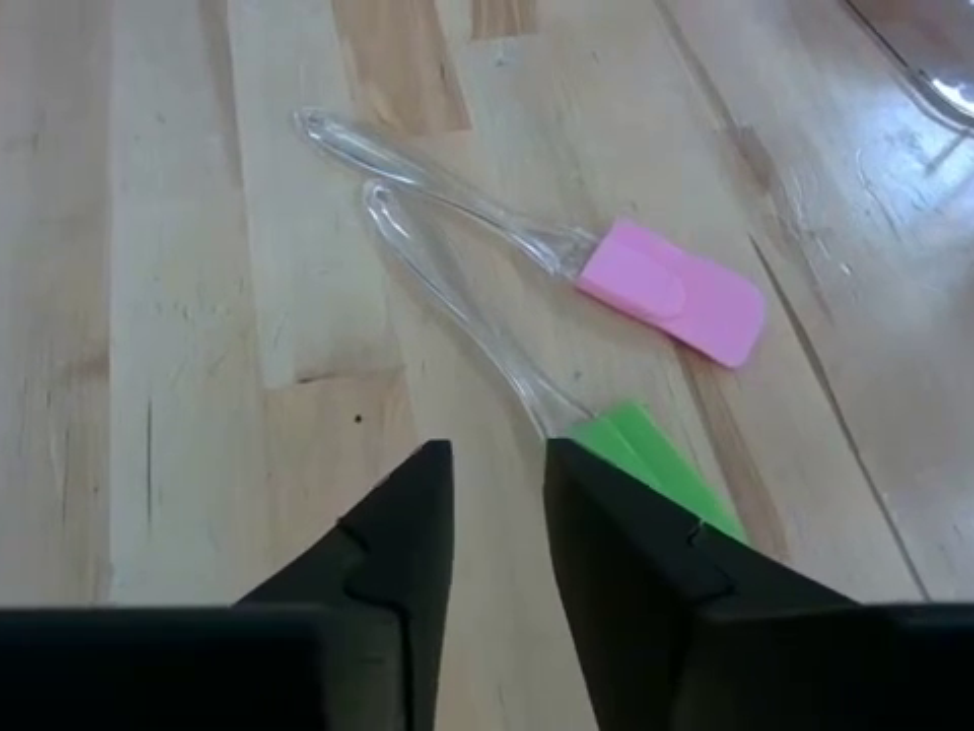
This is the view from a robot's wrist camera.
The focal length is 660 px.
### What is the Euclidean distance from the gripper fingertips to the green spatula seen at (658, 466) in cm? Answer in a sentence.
From the end effector fingertips to the green spatula seen at (658, 466) it is 10.1 centimetres.

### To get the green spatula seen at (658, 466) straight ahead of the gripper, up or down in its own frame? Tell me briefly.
It's down in the gripper's frame.

